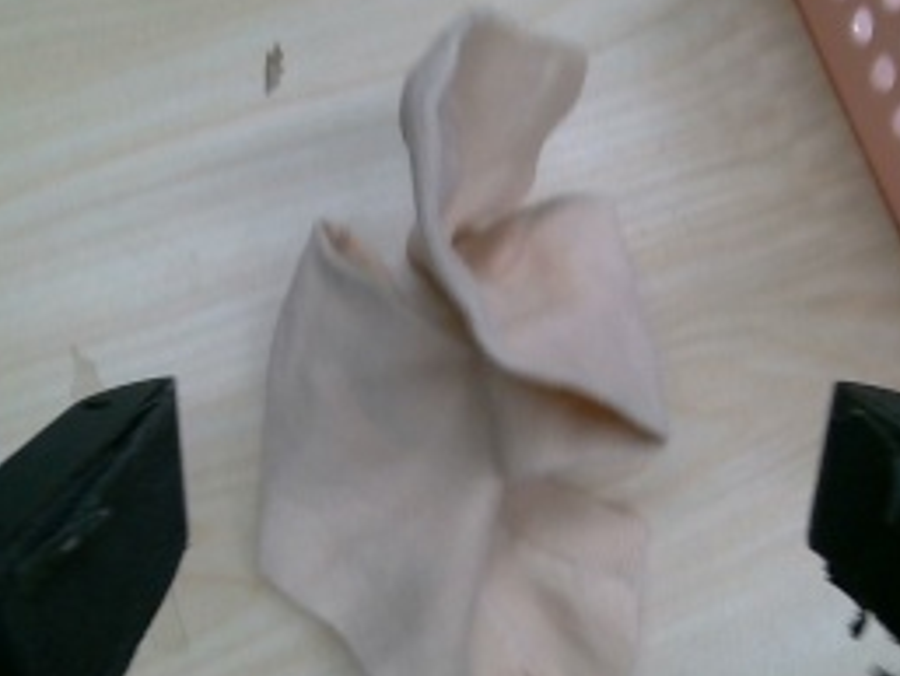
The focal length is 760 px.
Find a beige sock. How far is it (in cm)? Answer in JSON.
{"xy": [464, 387], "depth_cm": 21.6}
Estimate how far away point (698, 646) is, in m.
0.210
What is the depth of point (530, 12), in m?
0.236
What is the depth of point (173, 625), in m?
0.209
